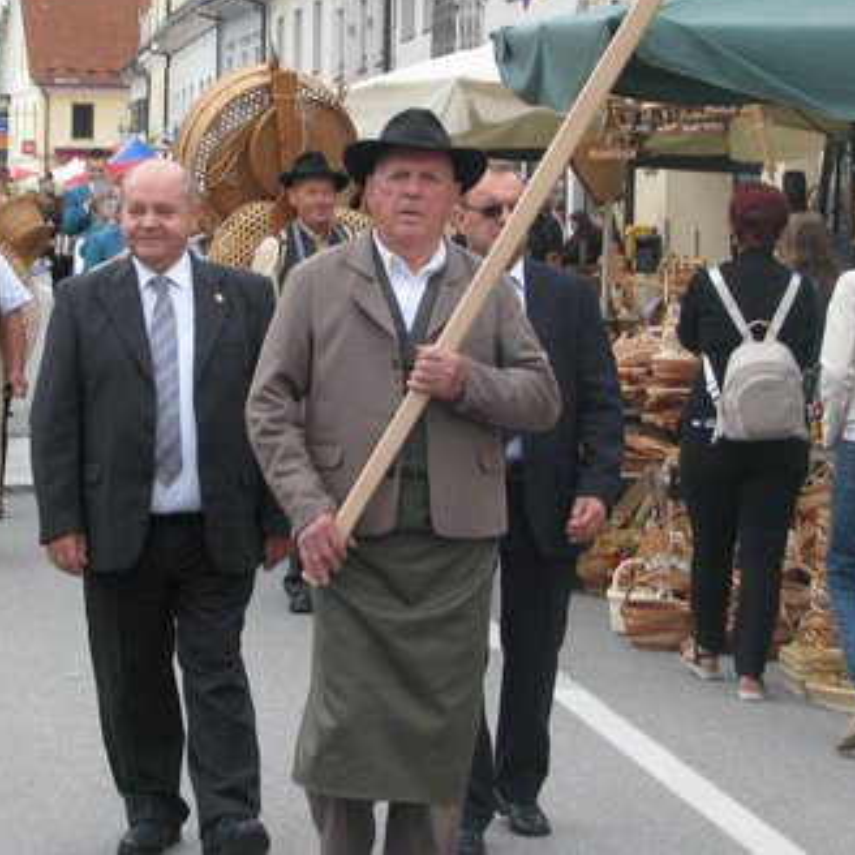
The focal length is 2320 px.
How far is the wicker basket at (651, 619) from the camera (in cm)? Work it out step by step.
Opposite edges: (622, 620), (690, 620)
Actual size ≈ 28.5 cm
Size in pixels = 690 - 622 = 68 px
Distance = focal length * actual size / size in pixels = 2320 * 28.5 / 68 = 972.4 cm
